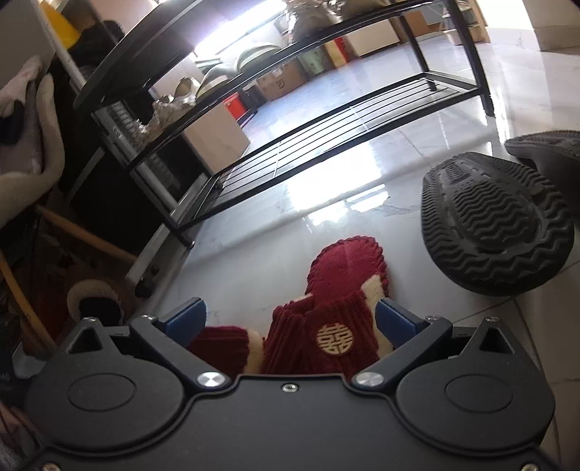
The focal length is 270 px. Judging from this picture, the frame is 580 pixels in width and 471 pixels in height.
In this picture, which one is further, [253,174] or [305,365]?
[253,174]

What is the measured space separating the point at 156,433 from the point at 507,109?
0.638m

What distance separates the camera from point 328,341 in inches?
7.36

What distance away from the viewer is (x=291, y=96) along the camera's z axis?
2105 millimetres

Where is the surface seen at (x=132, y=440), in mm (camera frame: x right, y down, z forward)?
(-30, 38, 34)

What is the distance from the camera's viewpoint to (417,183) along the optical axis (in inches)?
14.32

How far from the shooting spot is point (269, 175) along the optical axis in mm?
710

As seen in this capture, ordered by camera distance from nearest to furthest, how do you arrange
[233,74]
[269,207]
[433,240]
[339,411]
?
[339,411], [433,240], [233,74], [269,207]

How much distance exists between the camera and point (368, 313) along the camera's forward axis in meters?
0.214

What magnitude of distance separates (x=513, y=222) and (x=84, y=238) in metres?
0.783

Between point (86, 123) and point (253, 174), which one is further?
point (253, 174)

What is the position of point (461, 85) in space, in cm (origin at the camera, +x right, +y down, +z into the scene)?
(36.7, -32.8, 42.9)

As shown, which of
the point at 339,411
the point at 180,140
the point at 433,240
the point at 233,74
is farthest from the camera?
the point at 180,140

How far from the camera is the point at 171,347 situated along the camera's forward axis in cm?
6.8

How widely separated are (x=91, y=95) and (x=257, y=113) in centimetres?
210.5

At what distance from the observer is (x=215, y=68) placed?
47.1cm

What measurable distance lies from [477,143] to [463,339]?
0.419 m

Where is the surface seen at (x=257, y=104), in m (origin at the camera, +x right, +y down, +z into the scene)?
(-0.362, -1.464, 2.696)

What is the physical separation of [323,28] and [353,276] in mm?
396

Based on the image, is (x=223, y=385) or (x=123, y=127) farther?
(x=123, y=127)

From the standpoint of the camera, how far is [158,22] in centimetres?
31.9

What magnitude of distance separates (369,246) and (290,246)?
0.151 meters

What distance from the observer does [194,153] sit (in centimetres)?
80.3
